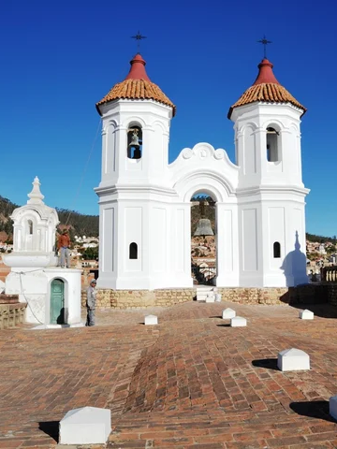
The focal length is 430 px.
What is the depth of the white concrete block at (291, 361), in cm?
522.7
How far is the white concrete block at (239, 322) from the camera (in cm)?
882.0
